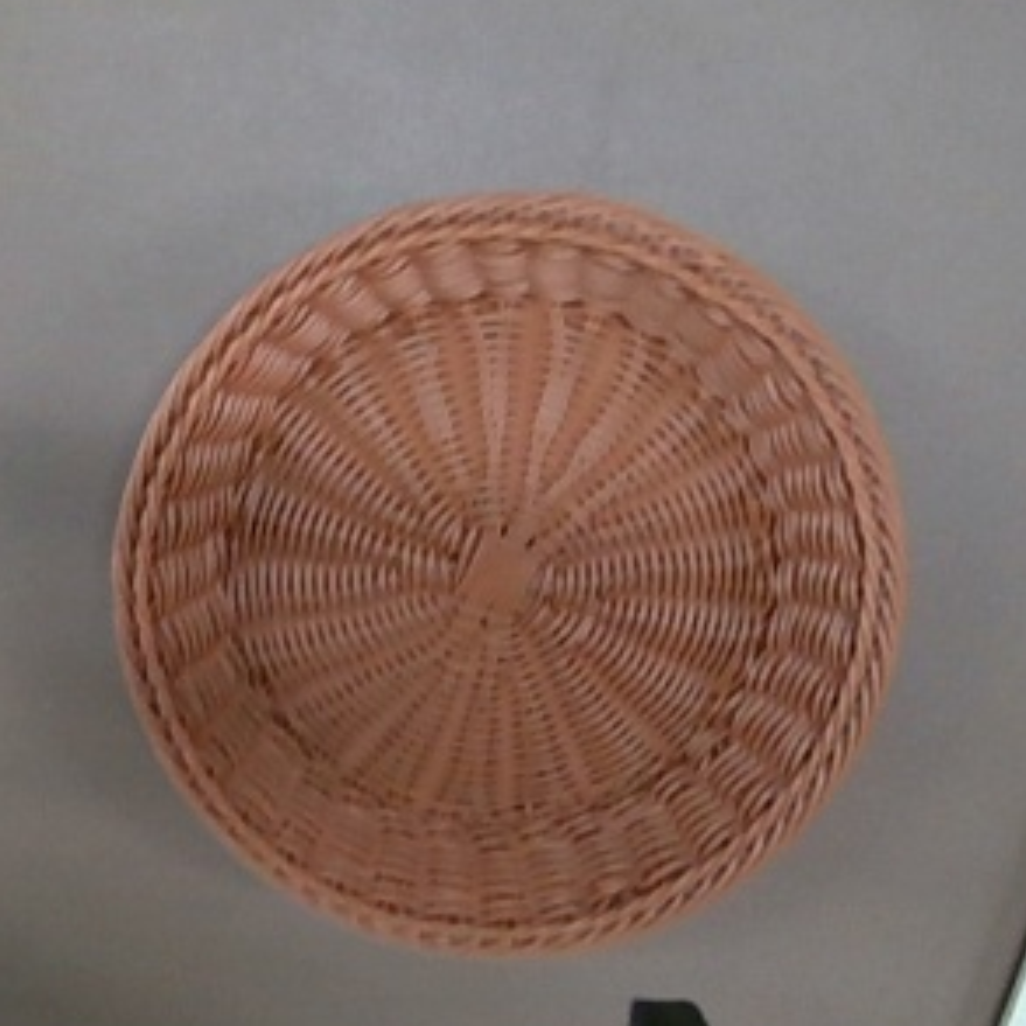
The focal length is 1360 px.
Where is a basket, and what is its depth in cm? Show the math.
Location: (513, 558)
Opposite edges: (117, 574), (901, 574)
Apparent size = 901 − 117 = 784 px
True size ≈ 28.9 cm
Distance from the camera = focal length × true size ÷ apparent size = 1360 × 28.9 ÷ 784 = 50.1 cm
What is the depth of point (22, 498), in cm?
56.5
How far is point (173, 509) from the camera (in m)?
0.519
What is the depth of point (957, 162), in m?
0.516
